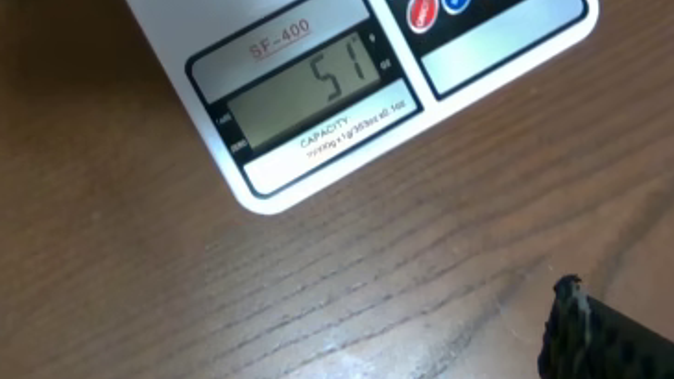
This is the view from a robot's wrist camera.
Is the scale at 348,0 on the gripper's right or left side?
Right for the scale at 348,0.
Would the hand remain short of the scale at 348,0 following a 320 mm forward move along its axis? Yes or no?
no
